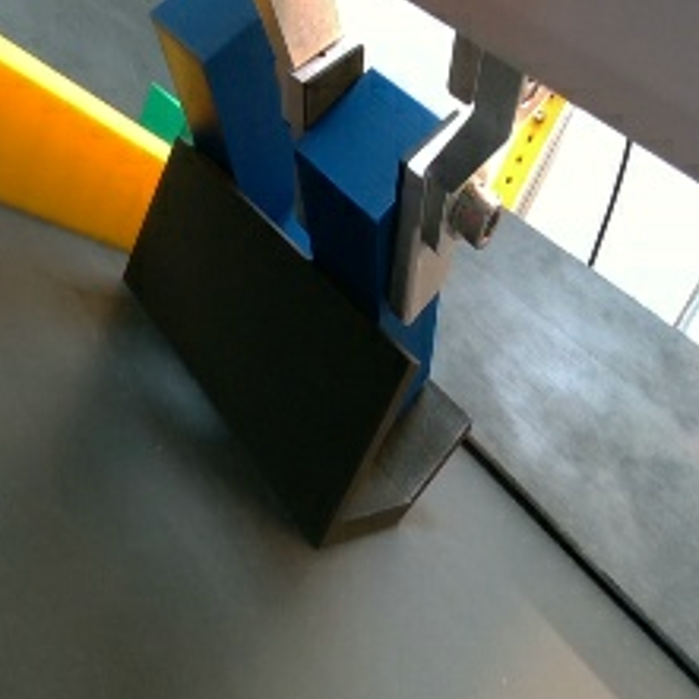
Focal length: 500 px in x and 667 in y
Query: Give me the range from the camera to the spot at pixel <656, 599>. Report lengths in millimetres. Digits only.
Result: 299
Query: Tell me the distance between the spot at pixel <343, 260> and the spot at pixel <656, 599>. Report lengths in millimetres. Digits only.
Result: 278
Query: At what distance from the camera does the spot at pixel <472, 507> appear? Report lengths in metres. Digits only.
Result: 0.264
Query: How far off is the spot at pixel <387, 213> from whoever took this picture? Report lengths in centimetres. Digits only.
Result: 11.6
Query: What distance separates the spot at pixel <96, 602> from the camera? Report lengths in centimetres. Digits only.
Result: 8.4
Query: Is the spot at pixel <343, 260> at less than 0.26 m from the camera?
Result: yes
